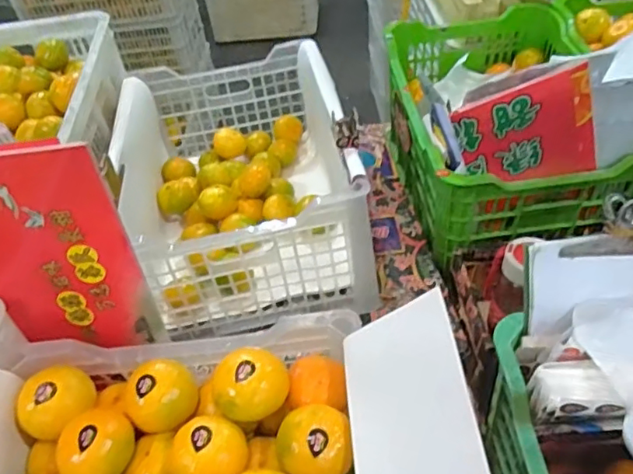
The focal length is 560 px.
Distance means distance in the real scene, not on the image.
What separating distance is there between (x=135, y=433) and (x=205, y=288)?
280mm

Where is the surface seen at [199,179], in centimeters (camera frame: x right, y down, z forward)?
(-20.9, -10.2, 100.5)

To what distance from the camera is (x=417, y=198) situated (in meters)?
0.997

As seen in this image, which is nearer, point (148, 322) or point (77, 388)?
point (77, 388)

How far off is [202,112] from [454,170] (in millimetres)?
578

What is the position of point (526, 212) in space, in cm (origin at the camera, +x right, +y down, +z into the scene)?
(29.5, -3.5, 79.2)

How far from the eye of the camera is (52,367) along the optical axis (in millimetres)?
541

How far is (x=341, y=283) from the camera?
0.792 m

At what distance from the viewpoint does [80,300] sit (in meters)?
0.604

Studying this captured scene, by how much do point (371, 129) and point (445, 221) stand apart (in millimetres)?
482

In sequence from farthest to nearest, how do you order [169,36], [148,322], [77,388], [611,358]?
[169,36] > [148,322] > [77,388] > [611,358]

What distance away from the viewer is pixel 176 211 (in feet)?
3.237

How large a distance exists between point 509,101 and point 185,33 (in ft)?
6.171

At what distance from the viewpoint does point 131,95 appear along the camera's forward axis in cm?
99.1

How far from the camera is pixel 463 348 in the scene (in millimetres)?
757

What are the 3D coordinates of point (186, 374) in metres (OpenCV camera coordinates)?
(-0.126, 0.133, 0.543)

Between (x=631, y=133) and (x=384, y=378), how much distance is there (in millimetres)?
501

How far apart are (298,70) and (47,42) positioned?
469mm

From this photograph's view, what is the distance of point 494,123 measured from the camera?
667mm

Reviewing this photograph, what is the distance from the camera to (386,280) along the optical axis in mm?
867

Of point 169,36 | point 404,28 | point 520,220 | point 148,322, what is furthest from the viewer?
point 169,36

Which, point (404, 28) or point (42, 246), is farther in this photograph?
point (404, 28)

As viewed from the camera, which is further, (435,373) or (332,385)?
(332,385)
